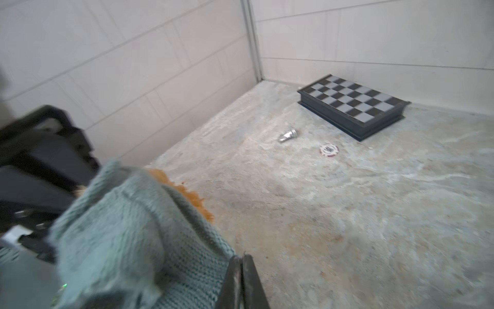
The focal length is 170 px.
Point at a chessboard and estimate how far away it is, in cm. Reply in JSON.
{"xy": [361, 110], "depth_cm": 41.7}
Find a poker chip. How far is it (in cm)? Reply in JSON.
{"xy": [328, 149], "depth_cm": 41.3}
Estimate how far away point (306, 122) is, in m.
0.504
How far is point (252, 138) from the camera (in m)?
0.529
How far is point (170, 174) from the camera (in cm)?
53.3
